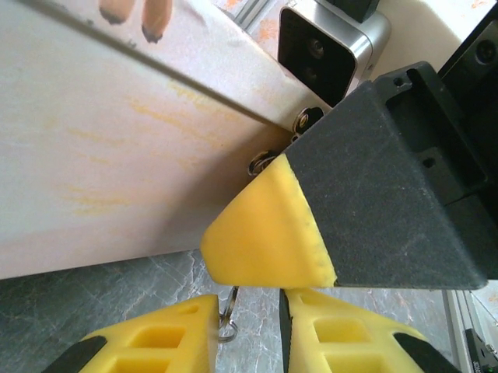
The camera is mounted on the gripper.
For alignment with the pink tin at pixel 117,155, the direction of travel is left.
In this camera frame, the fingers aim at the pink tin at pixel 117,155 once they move up.
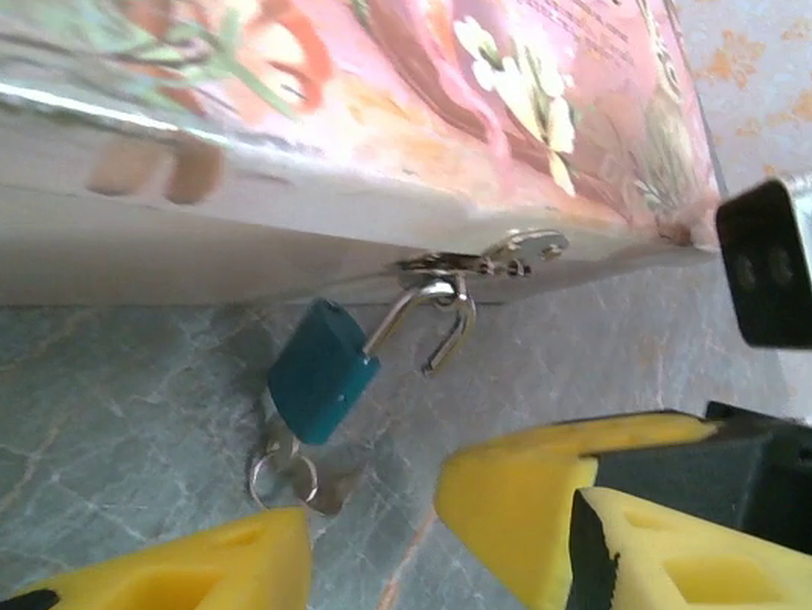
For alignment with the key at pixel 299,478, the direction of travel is left.
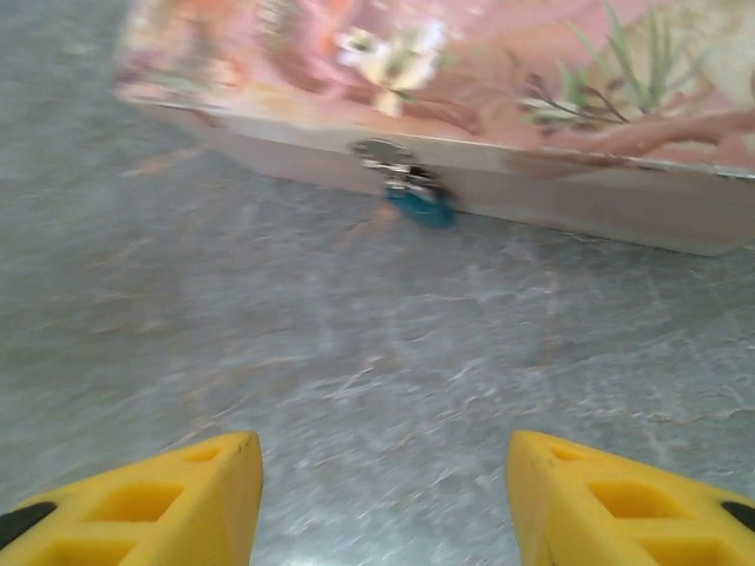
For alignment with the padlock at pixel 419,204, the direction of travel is right.
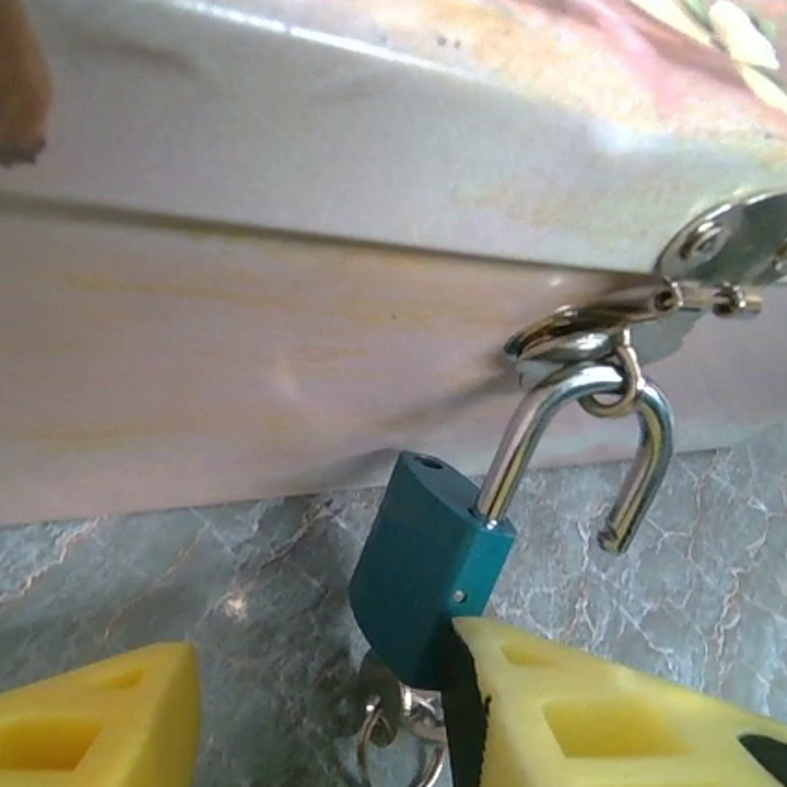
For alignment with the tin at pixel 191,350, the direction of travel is left.
